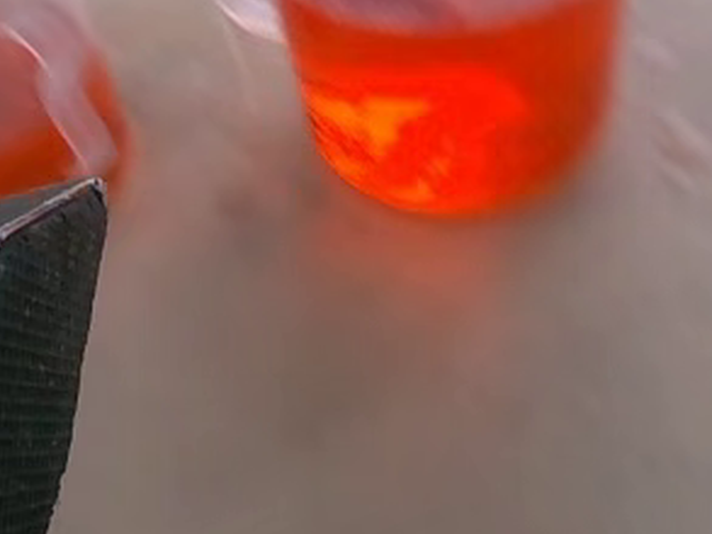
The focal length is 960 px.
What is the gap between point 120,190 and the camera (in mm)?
240

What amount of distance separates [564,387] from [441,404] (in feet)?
0.079

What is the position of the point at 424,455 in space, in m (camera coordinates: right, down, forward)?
(0.013, 0.035, 0.186)

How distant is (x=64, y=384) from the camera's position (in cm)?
9.3

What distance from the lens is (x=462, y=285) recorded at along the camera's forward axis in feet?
0.688

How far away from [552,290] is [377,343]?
1.51 inches

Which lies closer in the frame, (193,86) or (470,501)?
(470,501)

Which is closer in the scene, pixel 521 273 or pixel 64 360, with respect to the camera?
pixel 64 360

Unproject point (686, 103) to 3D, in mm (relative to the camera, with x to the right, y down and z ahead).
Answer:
(78, -39, 228)

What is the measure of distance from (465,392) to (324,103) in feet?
0.244

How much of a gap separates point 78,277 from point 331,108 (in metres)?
0.132

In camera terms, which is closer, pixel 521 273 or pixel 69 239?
pixel 69 239

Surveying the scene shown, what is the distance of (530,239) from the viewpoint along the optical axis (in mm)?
214

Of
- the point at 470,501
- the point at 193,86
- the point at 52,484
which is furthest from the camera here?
the point at 193,86

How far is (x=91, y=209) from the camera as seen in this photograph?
103 millimetres

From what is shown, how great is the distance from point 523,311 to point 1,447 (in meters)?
0.142

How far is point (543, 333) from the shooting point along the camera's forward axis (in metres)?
0.199

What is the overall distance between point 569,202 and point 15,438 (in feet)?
0.527

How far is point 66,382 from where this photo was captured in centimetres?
9.4

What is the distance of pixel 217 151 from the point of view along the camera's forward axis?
9.59 inches

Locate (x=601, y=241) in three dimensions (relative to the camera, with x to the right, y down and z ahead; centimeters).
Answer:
(5.3, -0.6, 21.0)

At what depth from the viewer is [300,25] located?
0.685 ft

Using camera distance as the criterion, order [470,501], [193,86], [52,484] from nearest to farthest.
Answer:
[52,484] → [470,501] → [193,86]
